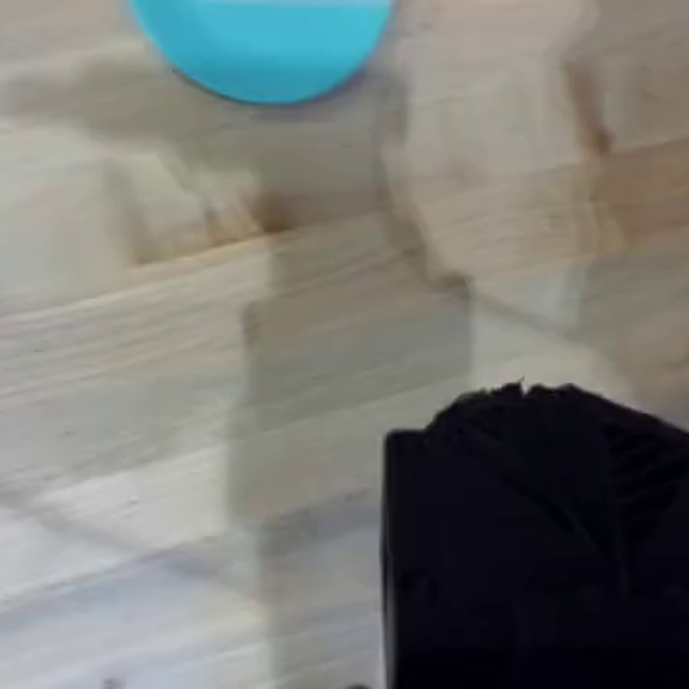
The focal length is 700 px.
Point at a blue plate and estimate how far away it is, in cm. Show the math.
Location: (270, 50)
Opposite edges: (161, 51), (372, 51)
Apparent size = 372 - 161 = 211 px
True size ~ 8.9 cm
Distance from the camera = focal length * true size / apparent size = 700 * 8.9 / 211 = 29.5 cm
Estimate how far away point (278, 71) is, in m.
0.299
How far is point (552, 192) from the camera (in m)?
0.349
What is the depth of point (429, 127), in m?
0.327
